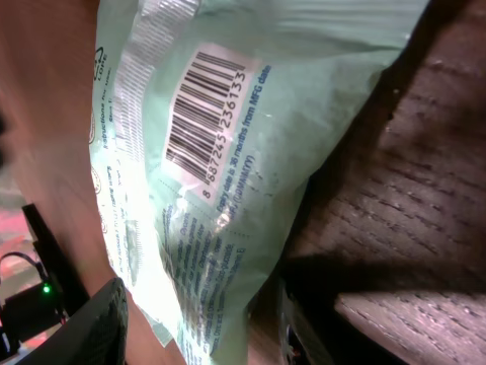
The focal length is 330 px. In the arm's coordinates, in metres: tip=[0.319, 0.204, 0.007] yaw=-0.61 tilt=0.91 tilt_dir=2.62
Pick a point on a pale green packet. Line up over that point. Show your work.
Pale green packet: at (243, 76)
Going straight down, the gripper lands at: (193, 301)
Offset right in the picture ≈ 0.008 m
Offset up in the picture ≈ 0.063 m
Picture right, in the arm's axes = (cos(yaw), sin(yaw)) = (cos(-0.61), sin(-0.61)) = (0.820, -0.573)
Picture up, in the arm's axes = (-sin(yaw), cos(yaw)) = (0.573, 0.820)
Move = offset right × picture right + offset up × picture up = 0.008 × (0.820, -0.573) + 0.063 × (0.573, 0.820) = (0.043, 0.047) m
Goal = tip + move = (0.319, 0.204) + (0.043, 0.047) = (0.362, 0.251) m
Length of the move = √(0.043² + 0.047²) = 0.064 m
Lined up before moving (within 0.02 m)? 0.064 ≥ 0.02, so no
